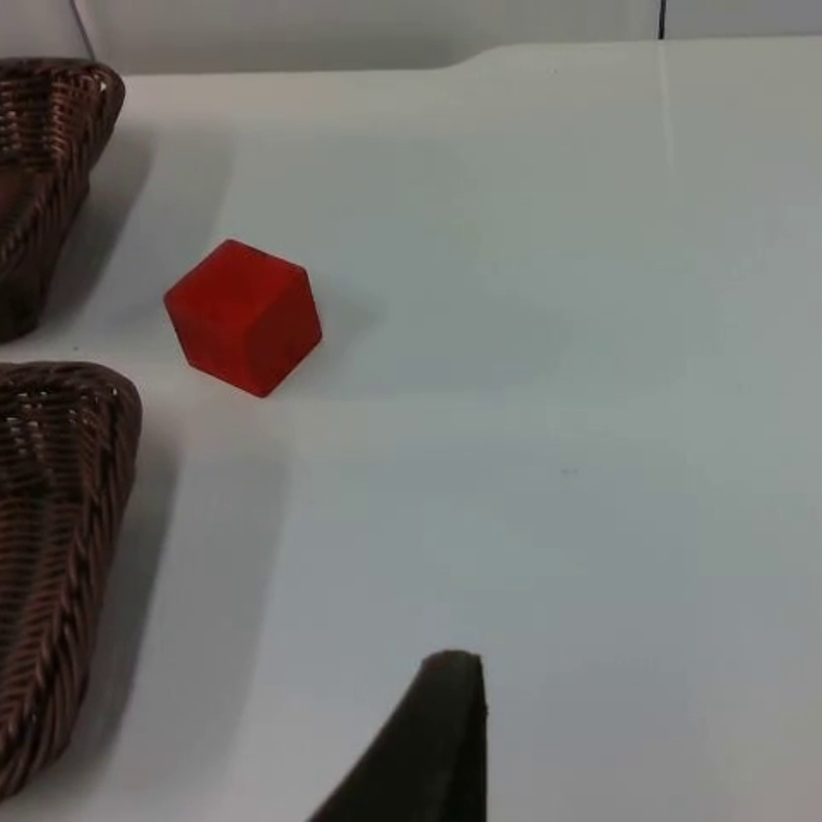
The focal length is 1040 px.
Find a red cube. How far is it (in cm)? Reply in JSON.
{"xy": [244, 315], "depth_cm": 49.4}
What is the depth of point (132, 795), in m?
0.396
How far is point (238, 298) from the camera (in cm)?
50.1
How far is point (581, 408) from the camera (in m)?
0.512
